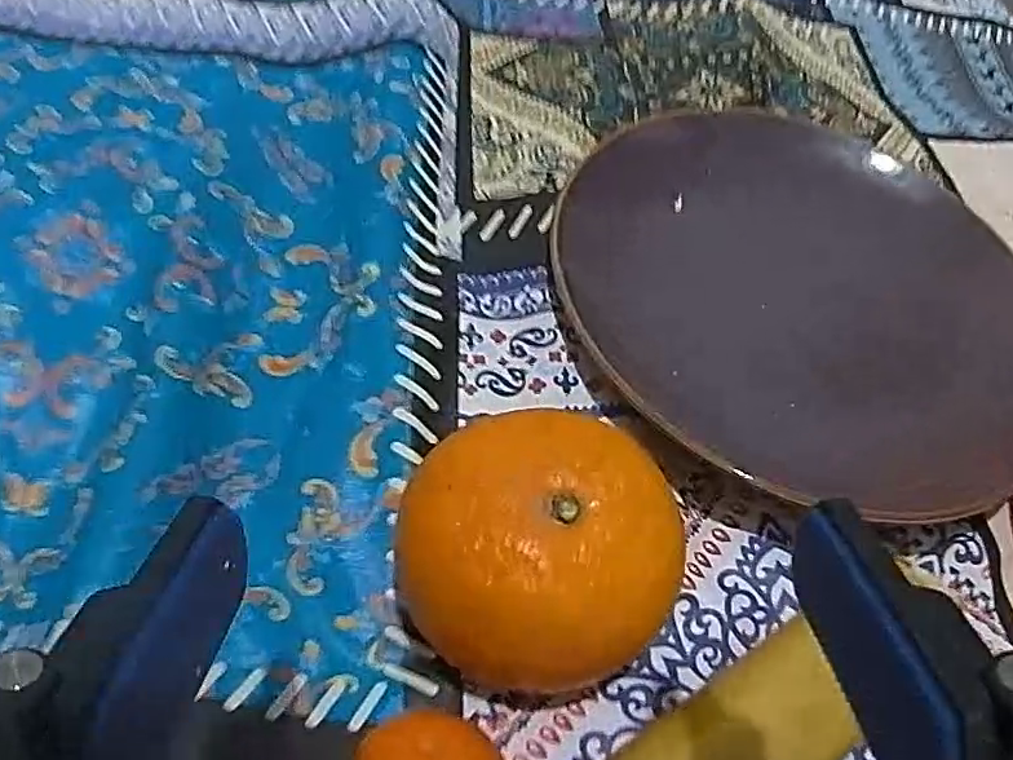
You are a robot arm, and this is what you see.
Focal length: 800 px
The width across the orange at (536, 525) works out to 6.3cm.
